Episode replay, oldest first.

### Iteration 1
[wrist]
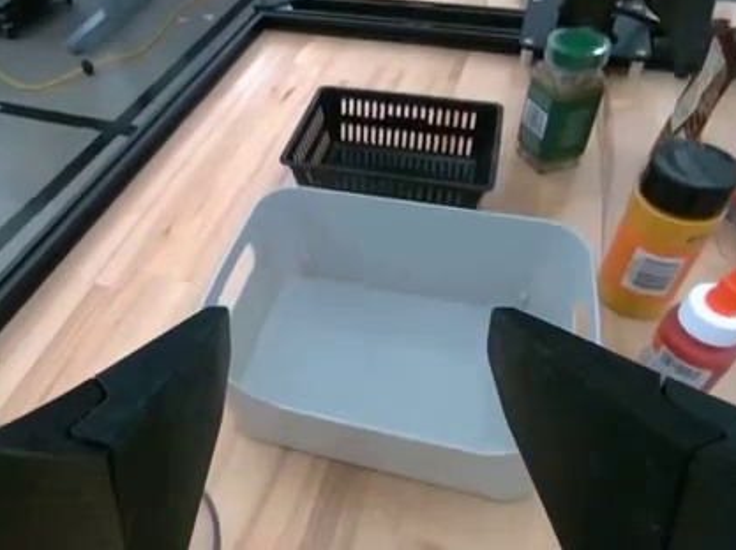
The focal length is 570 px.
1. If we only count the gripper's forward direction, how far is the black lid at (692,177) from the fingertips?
7.7 inches
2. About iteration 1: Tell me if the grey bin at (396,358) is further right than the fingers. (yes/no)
yes
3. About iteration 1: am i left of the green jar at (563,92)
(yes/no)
yes

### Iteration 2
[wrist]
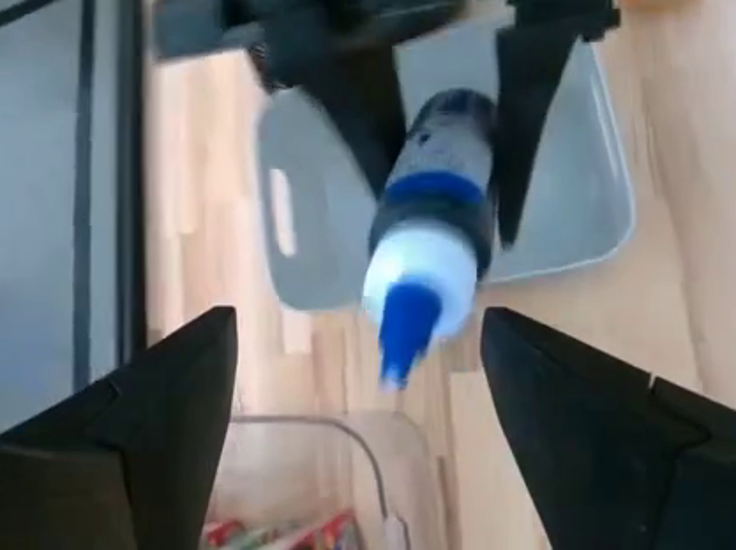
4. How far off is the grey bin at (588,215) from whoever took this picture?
13.2 inches
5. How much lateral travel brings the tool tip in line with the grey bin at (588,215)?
right 6.0 inches
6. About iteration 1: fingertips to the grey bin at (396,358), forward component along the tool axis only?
8.5 inches
